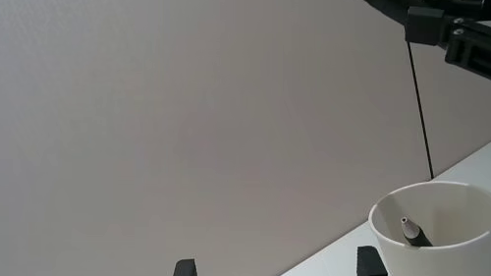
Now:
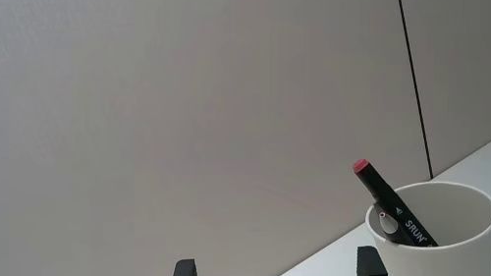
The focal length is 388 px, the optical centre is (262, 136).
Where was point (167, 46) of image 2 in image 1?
[168, 45]
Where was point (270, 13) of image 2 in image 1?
[271, 12]
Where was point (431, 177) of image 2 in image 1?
[432, 177]
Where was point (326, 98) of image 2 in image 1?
[327, 98]
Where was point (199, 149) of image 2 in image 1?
[200, 149]
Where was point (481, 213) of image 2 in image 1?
[485, 213]
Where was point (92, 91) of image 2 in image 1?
[93, 90]
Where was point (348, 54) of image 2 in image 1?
[349, 53]
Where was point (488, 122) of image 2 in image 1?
[489, 121]
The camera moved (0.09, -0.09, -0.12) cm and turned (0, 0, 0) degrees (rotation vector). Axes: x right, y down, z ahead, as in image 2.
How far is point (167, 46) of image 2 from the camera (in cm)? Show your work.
In image 1: (168, 45)
Lens distortion: small
With the camera's turn undone = (168, 45) rotated by (0, 0, 0) degrees = (168, 45)
Disparity in x = 168 - 167 = 1 px, too small to triangulate
Depth by eye ≈ 34.3 cm
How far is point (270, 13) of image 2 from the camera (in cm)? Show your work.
In image 1: (271, 12)
Lens distortion: small
With the camera's turn undone = (271, 12) rotated by (0, 0, 0) degrees = (271, 12)
Disparity in x = 271 - 270 = 1 px, too small to triangulate
Depth by eye ≈ 38.7 cm
